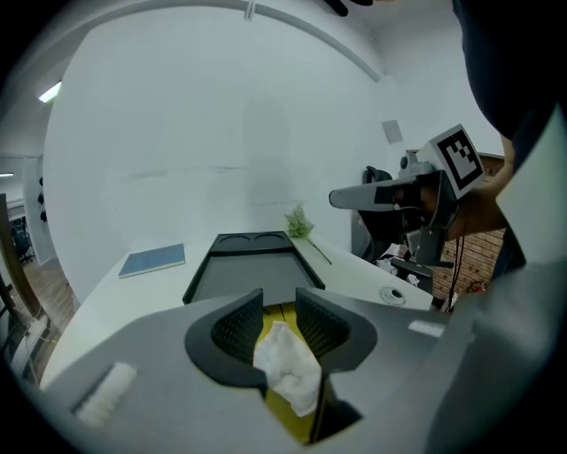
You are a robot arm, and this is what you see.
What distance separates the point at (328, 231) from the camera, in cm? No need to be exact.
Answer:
82 cm
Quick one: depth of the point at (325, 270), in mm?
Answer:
335 mm
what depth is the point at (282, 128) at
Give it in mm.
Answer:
527 mm
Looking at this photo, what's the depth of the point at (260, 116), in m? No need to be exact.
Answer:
0.47 m
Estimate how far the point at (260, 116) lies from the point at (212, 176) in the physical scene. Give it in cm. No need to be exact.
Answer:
33 cm
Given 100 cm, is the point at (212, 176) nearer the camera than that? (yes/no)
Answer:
yes
